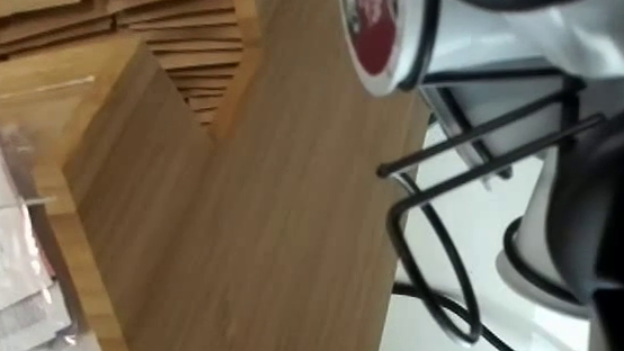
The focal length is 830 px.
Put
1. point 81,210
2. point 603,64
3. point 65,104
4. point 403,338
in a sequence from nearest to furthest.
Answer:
point 603,64 < point 81,210 < point 65,104 < point 403,338

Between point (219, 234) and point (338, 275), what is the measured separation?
0.279ft

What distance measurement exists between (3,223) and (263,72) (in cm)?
9.4

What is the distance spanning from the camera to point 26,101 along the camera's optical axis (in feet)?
0.834

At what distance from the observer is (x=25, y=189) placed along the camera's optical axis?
9.93 inches

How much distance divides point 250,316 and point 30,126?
83 millimetres

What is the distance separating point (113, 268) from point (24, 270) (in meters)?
0.053

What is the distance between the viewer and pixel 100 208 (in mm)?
215

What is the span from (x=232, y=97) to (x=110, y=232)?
0.080m

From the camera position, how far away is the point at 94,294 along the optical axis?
8.44 inches

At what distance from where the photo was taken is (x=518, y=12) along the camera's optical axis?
0.407 feet

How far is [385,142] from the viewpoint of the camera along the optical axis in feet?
1.288

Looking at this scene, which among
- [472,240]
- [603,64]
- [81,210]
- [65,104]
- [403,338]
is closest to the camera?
[603,64]

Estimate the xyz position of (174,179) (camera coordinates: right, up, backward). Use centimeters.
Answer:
(-3.7, -0.2, -24.3)

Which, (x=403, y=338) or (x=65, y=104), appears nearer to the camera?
(x=65, y=104)

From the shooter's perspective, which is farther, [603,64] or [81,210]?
[81,210]

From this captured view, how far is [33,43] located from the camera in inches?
14.64

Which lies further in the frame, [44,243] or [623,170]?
[44,243]

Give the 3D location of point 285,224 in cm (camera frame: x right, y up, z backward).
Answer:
(-0.9, -1.7, -29.7)

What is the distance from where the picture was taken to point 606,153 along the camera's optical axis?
140 millimetres

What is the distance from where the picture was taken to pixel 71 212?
209mm

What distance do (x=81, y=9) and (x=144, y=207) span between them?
0.496 feet

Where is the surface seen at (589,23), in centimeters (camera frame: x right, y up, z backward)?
(4.3, 2.4, -12.7)
